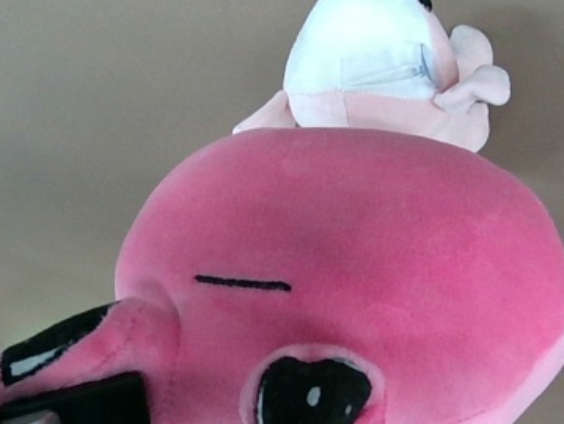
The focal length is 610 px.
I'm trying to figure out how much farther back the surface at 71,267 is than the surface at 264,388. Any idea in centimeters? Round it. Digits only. 60
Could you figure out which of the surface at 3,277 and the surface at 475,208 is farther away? surface at 3,277
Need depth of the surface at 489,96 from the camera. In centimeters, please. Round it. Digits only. 33
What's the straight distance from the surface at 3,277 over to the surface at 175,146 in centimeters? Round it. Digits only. 36
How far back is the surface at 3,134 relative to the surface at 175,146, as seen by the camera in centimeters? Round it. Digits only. 12
